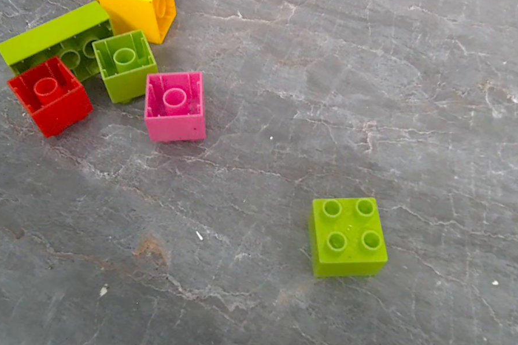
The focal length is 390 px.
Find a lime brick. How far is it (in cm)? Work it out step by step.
Pixel: (124, 55)
Edge pixels: (118, 35), (137, 97)
Size in pixels = sqrt((137 - 118)**2 + (97 - 35)**2) = 65 px
Physical size ~ 3.9 cm
Depth = focal length * physical size / size in pixels = 390 * 3.9 / 65 = 23.4 cm
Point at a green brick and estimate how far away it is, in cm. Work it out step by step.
Pixel: (344, 226)
Edge pixels: (310, 238), (383, 235)
Size in pixels = sqrt((383 - 310)**2 + (238 - 235)**2) = 73 px
Physical size ~ 3.3 cm
Depth = focal length * physical size / size in pixels = 390 * 3.3 / 73 = 17.6 cm
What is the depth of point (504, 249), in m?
0.202
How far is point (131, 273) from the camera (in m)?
0.194
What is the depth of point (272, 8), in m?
0.289
